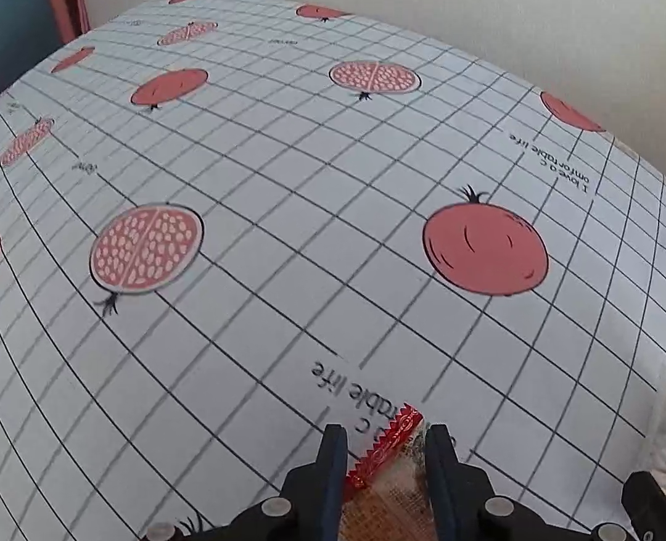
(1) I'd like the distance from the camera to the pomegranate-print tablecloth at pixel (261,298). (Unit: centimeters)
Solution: 16.8 cm.
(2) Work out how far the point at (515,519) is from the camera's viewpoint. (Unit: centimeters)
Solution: Roughly 6.0 cm from the viewpoint.
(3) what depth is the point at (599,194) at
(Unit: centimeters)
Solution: Maybe 23.4 cm.
